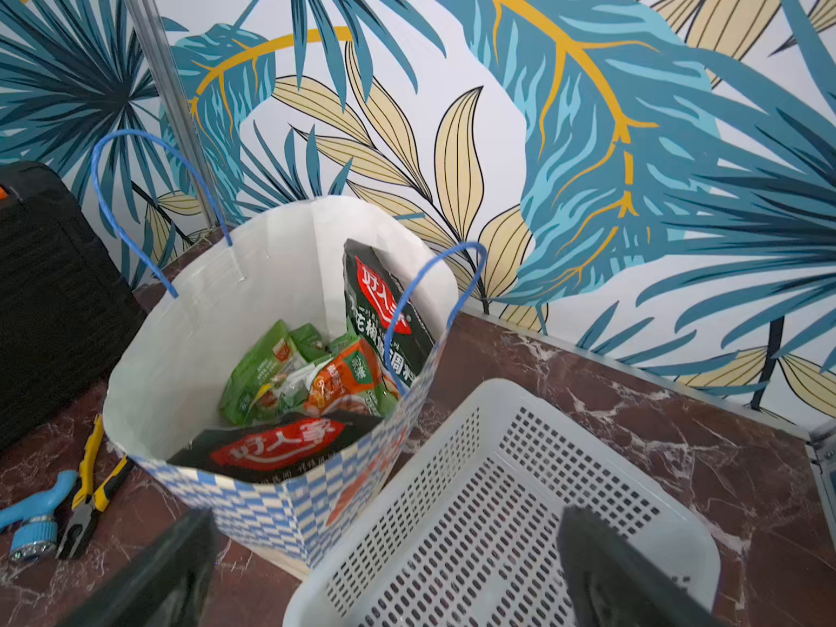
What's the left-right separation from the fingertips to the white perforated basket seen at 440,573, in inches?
right by 2.4 inches
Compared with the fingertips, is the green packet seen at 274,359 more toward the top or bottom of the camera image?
top
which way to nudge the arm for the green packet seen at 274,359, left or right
left
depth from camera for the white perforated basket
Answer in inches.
16.4 inches
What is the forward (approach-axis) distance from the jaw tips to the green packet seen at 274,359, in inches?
12.9 inches
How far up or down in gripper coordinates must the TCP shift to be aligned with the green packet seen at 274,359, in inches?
down by 6.3 inches
